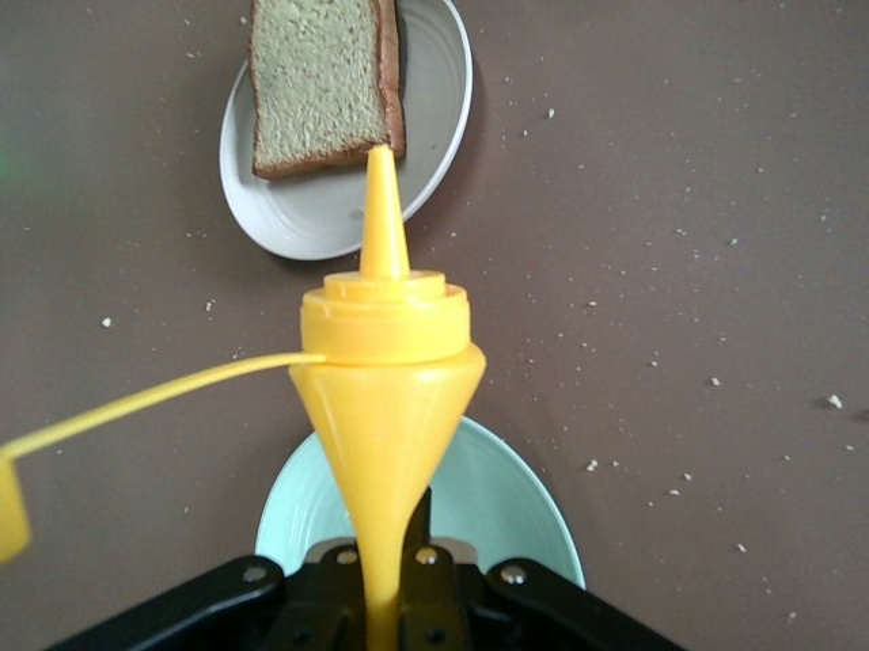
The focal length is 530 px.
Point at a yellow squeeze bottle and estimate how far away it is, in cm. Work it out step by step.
Location: (387, 396)
Edges: (311, 419), (482, 371)
Size in pixels = √((482 - 311)² + (419 - 371)²) = 178 px
True size ≈ 3.9 cm
Distance = focal length × true size / size in pixels = 530 × 3.9 / 178 = 11.6 cm
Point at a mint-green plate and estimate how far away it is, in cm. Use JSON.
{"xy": [493, 505], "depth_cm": 27.4}
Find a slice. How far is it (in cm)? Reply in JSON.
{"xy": [323, 54], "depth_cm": 33.7}
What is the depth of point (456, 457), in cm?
28.4
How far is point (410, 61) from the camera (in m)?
0.340
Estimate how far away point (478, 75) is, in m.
0.325
